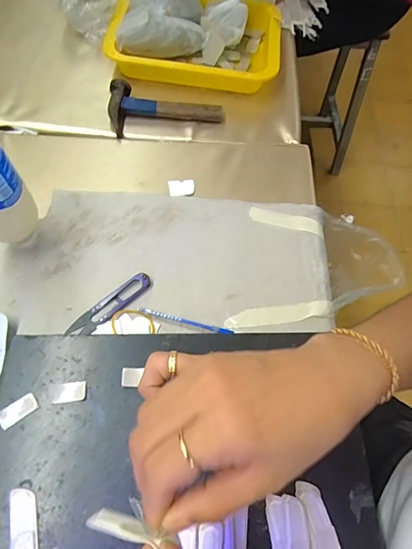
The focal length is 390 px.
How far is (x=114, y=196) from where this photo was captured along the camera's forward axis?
48.4 cm

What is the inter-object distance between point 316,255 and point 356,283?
201 mm

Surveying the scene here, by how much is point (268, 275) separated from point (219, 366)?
0.828 ft

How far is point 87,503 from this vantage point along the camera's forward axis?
0.296 metres

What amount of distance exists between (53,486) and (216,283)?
0.240 metres

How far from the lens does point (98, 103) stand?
57.4 centimetres

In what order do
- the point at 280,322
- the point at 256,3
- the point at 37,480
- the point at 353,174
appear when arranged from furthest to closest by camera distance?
1. the point at 353,174
2. the point at 256,3
3. the point at 280,322
4. the point at 37,480

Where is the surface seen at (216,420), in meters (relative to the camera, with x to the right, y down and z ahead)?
(0.005, 0.066, 0.176)

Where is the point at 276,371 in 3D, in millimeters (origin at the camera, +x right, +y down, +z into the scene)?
(36, 50, 201)

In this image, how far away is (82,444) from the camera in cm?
31.4

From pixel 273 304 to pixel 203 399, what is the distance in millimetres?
254

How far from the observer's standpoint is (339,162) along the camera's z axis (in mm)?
1499

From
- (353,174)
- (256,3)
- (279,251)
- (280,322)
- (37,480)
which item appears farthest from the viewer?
(353,174)

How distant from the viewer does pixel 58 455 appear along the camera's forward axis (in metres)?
0.310

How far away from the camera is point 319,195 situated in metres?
1.398

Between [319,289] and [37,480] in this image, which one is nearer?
[37,480]

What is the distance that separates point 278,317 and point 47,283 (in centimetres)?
25.3

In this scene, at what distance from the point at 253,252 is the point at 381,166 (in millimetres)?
1276

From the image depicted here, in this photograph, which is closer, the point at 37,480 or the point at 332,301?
the point at 37,480

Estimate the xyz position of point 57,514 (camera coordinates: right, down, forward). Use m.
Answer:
(-0.111, 0.179, 0.292)

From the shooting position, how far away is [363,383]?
0.700ft

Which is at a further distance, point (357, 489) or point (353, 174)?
point (353, 174)

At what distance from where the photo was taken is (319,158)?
4.900 feet
